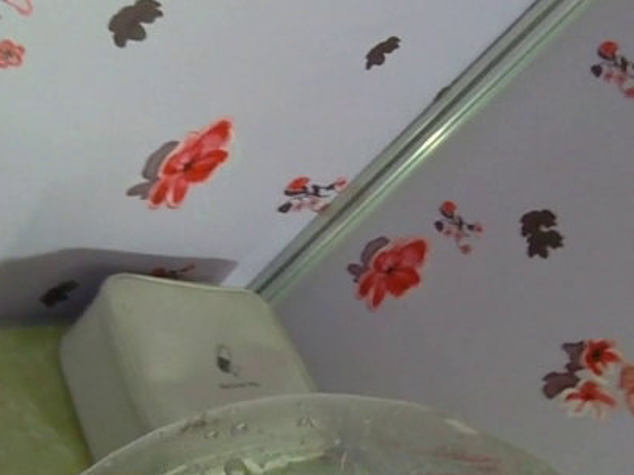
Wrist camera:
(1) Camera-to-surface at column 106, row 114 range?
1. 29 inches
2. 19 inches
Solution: 2.
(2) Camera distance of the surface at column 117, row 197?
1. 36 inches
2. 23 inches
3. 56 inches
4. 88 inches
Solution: 2.
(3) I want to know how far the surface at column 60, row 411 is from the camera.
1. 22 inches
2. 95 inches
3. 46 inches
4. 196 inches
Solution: 1.
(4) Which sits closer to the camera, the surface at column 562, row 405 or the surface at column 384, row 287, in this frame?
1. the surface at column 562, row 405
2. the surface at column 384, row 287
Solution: 1.
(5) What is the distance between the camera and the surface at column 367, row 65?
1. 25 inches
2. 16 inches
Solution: 1.
